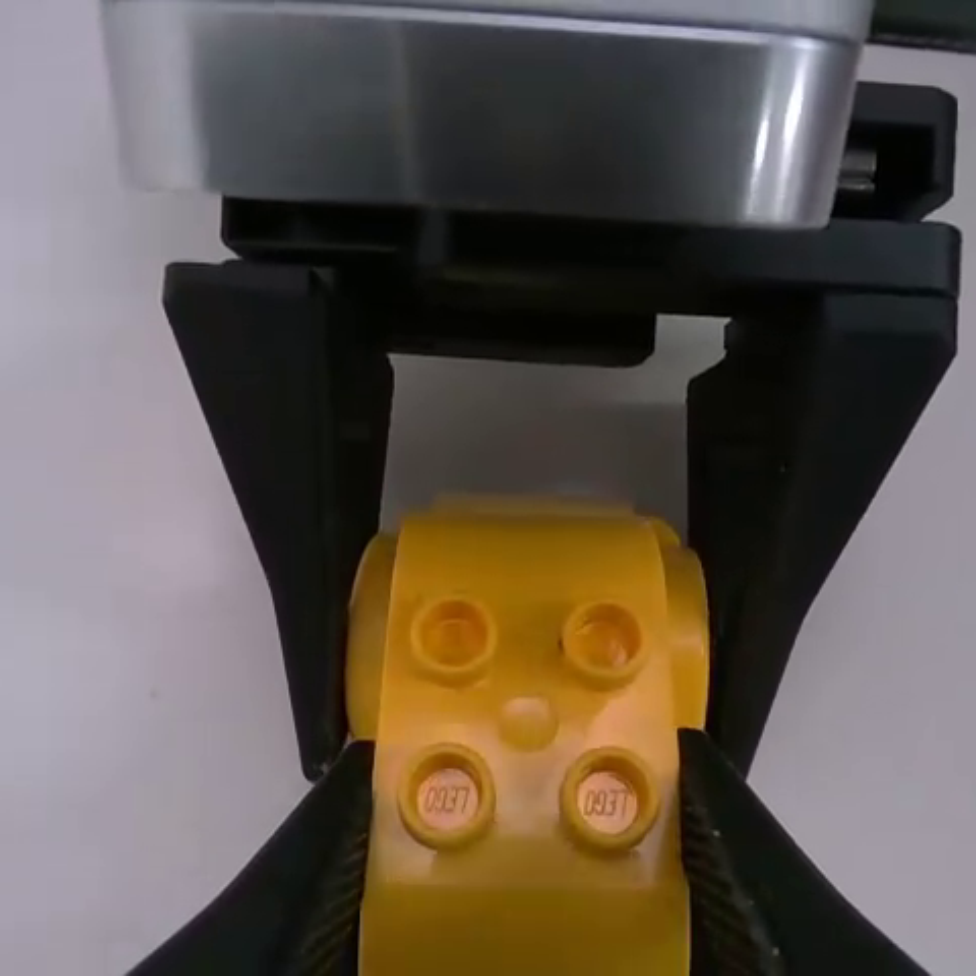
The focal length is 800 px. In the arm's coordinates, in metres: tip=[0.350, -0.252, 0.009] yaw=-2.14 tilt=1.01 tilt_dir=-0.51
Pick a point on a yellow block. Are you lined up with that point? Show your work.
Yellow block: at (531, 726)
Going straight down, the gripper lands at: (523, 783)
Gap right in the picture ≈ 0.001 m
Gap up in the picture ≈ 0.003 m
Picture right, in the arm's axes = (cos(yaw), sin(yaw)) = (cos(-2.14), sin(-2.14)) = (-0.539, -0.842)
Picture up, in the arm's axes = (-sin(yaw), cos(yaw)) = (0.842, -0.539)
Move = gap right × picture right + gap up × picture up = 0.001 × (-0.539, -0.842) + 0.003 × (0.842, -0.539) = (0.002, -0.002) m
Goal = tip + move = (0.350, -0.252) + (0.002, -0.002) = (0.352, -0.254) m
Distance to move = √(0.002² + (-0.002)²) = 0.003 m
Lined up (within 0.02 m)? 0.003 < 0.02, so yes
